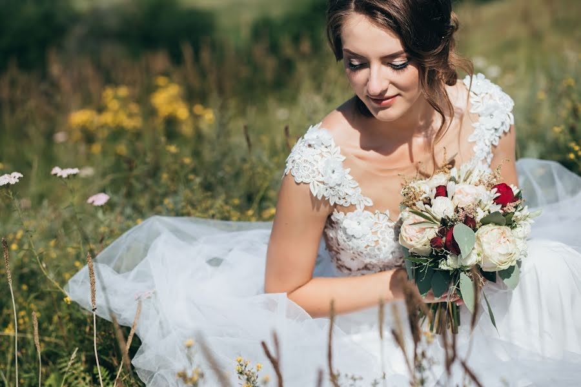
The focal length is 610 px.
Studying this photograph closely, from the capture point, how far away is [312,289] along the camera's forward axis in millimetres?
2646

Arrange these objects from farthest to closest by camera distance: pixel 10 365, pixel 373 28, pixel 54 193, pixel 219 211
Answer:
pixel 54 193
pixel 219 211
pixel 10 365
pixel 373 28

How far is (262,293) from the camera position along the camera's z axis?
115 inches

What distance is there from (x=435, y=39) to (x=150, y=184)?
85.5 inches

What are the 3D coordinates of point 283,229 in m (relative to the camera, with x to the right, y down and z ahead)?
(-0.03, 0.15, 2.57)

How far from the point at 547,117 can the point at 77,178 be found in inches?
141

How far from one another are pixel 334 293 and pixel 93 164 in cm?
318

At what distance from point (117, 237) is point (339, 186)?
54.2 inches

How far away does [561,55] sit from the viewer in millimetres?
5898

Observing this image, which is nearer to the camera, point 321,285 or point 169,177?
point 321,285

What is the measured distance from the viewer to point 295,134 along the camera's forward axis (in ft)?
13.9

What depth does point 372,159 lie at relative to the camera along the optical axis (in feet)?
8.77

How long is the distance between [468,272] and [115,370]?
1.57 m

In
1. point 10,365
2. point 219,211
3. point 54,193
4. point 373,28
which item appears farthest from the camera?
point 54,193

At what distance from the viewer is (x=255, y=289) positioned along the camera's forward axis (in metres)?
2.93

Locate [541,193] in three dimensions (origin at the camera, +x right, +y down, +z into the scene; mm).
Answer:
(1387, -2, 3393)

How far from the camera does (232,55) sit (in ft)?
20.7

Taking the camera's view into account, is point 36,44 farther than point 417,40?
Yes

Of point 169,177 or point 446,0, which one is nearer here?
point 446,0

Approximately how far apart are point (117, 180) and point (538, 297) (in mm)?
3110

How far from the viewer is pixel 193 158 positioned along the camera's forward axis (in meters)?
4.29

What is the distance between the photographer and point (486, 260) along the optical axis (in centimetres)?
215

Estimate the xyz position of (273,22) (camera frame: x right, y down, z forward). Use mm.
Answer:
(-271, -2701, 9703)
